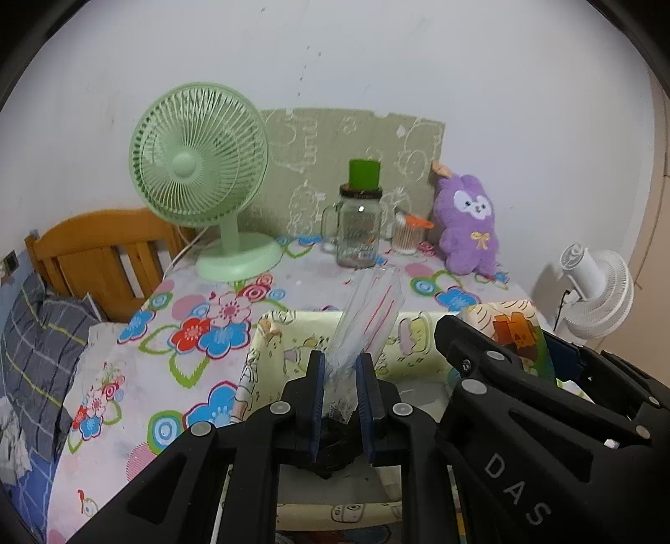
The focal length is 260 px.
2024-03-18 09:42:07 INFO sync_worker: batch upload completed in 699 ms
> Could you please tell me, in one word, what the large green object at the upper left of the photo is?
Fan
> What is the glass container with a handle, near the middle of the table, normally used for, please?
Holding drinks
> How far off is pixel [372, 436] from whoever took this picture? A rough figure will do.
Roughly 7cm
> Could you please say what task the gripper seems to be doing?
Handling a clear plastic bag over a basket
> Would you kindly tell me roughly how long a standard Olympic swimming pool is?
A standard Olympic swimming pool is 50 metres long.
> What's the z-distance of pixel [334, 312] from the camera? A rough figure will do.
Roughly 20cm
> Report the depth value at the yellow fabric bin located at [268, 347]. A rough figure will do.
Roughly 19cm
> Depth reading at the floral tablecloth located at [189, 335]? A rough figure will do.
Roughly 30cm
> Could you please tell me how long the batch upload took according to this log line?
699 ms
